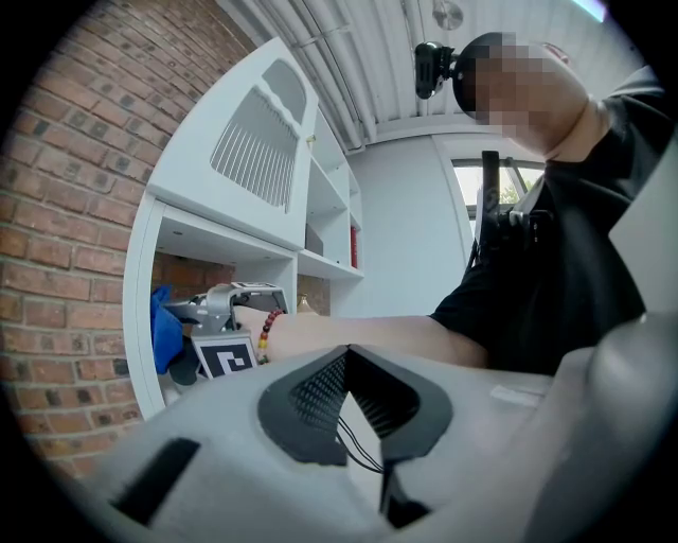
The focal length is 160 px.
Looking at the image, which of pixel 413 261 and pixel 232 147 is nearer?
pixel 232 147

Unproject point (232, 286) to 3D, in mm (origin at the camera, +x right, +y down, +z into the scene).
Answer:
(-142, 22, 182)

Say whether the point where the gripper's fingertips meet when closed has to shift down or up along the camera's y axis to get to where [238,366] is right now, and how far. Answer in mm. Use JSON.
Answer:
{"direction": "down", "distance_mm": 29}

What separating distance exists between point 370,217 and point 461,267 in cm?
87.2

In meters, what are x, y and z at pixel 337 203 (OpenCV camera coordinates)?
(-0.027, -0.320, 0.739)

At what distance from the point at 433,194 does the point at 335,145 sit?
987 millimetres

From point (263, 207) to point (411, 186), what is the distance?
145.5 centimetres

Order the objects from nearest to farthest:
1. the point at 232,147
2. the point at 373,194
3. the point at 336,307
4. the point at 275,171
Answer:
1. the point at 232,147
2. the point at 275,171
3. the point at 336,307
4. the point at 373,194

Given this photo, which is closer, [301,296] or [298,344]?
[298,344]

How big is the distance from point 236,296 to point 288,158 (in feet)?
1.111

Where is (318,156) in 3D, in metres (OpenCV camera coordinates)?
(-0.135, -0.617, 0.765)

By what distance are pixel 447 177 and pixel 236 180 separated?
5.429 ft

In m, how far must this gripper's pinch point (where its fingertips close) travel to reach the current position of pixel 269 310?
0.160

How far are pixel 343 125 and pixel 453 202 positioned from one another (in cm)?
115.4

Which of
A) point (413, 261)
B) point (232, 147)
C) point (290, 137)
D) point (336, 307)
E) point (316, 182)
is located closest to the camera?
point (232, 147)

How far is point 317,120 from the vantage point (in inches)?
21.81

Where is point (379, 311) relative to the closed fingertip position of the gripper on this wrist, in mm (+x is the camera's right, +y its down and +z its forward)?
(291, 287, 1158)

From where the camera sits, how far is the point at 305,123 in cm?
37.7

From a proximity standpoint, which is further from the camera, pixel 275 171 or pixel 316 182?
pixel 316 182

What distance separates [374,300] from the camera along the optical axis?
1.294 m

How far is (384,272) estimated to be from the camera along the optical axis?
129.5 cm

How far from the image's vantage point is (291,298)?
348 mm

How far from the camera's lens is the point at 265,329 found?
15.4 centimetres

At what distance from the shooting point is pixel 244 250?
0.280 meters

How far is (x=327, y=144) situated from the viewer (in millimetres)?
698

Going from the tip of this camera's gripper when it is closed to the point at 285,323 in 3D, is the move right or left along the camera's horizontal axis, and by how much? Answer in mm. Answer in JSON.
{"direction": "left", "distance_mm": 72}

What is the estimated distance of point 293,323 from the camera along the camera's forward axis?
16.7 centimetres
